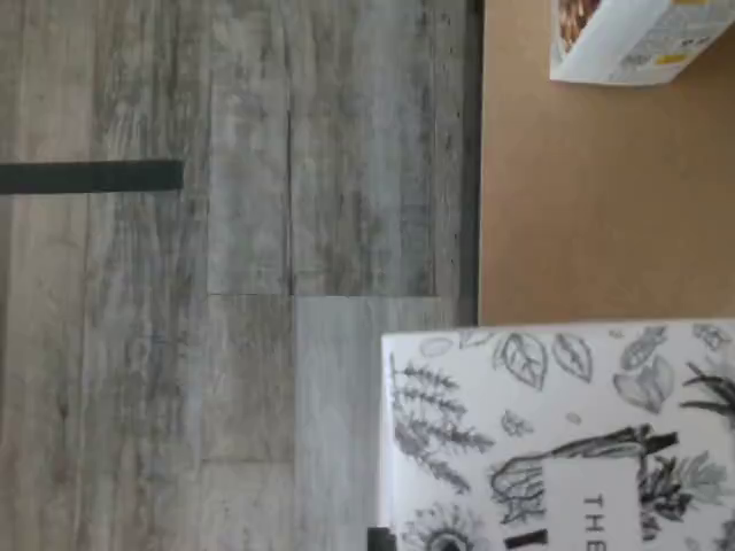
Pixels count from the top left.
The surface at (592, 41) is 5.2 centimeters above the work surface.
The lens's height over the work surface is 33.7 centimeters.
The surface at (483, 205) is 0.0 centimeters above the work surface.
